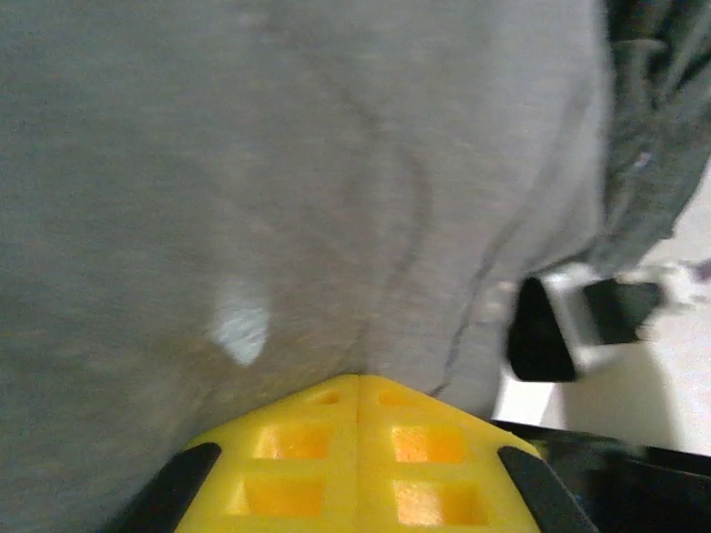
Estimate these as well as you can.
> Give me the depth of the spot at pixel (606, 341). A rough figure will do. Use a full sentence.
In camera coordinates, the spot at pixel (606, 341) has a depth of 15 centimeters.
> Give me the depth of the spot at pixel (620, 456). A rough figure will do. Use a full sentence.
In camera coordinates, the spot at pixel (620, 456) has a depth of 14 centimeters.
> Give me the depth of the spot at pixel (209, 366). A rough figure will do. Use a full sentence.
In camera coordinates, the spot at pixel (209, 366) has a depth of 7 centimeters.
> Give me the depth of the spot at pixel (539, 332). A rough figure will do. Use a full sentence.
In camera coordinates, the spot at pixel (539, 332) has a depth of 17 centimeters.
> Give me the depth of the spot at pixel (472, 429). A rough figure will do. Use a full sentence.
In camera coordinates, the spot at pixel (472, 429) has a depth of 7 centimeters.
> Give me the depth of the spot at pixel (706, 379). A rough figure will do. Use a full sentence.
In camera coordinates, the spot at pixel (706, 379) has a depth of 51 centimeters.
